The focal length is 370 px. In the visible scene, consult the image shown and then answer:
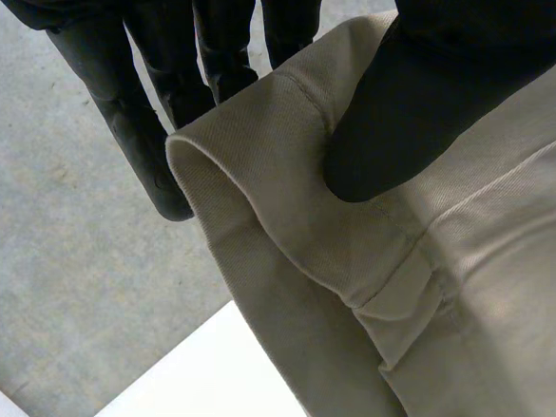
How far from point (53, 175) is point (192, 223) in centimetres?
27.1

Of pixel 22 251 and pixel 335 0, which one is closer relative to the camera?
pixel 22 251

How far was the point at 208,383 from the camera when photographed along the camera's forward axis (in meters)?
0.603

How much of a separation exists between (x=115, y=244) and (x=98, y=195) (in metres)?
0.101

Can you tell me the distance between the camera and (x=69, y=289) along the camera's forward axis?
2.304ft

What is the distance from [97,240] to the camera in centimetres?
71.6

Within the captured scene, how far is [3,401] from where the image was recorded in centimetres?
64.5

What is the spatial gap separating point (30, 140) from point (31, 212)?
131 millimetres

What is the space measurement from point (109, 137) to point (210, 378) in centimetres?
48.2

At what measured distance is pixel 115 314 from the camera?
73.3cm

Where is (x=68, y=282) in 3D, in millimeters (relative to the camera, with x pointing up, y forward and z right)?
(-141, 701, -397)

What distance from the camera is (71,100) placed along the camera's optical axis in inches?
27.20

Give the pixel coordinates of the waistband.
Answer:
[286, 173]

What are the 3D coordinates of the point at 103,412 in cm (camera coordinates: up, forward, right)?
(-39.9, 71.5, -34.1)

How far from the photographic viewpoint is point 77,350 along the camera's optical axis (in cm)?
71.1

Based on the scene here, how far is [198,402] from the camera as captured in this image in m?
0.578
